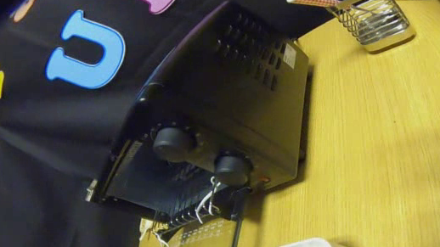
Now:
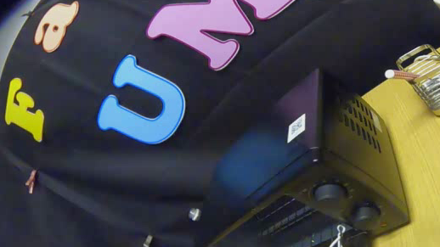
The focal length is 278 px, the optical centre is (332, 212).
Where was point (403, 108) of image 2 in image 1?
[337, 45]
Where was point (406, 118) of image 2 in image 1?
[336, 55]
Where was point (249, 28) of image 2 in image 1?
out of view
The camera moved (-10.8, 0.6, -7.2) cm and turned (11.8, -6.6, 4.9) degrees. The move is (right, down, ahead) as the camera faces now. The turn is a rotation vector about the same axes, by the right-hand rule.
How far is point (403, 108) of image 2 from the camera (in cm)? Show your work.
In image 1: (337, 45)
Lens distortion: too large to triangulate
Estimated depth ≈ 50.2 cm
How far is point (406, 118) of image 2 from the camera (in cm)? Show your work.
In image 1: (336, 55)
Lens distortion: too large to triangulate
Estimated depth ≈ 48.2 cm
